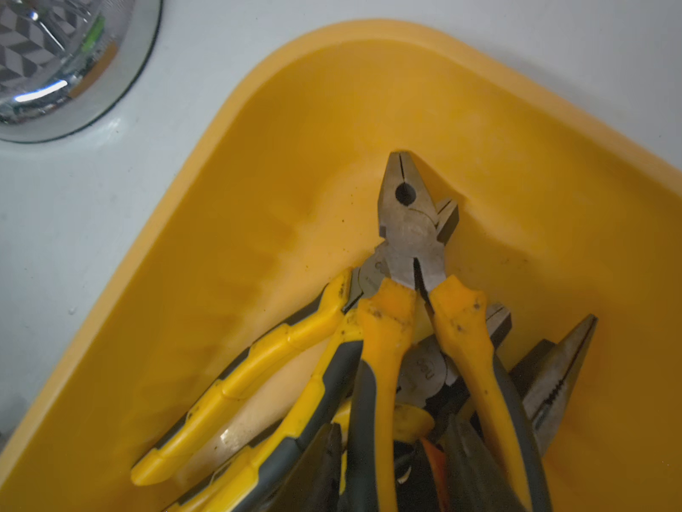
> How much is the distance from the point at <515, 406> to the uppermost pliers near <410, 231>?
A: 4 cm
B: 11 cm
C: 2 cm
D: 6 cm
D
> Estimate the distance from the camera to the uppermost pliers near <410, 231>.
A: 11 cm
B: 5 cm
A
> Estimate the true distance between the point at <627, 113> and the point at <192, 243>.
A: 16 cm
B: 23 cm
B
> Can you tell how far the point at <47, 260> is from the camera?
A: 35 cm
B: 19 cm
B
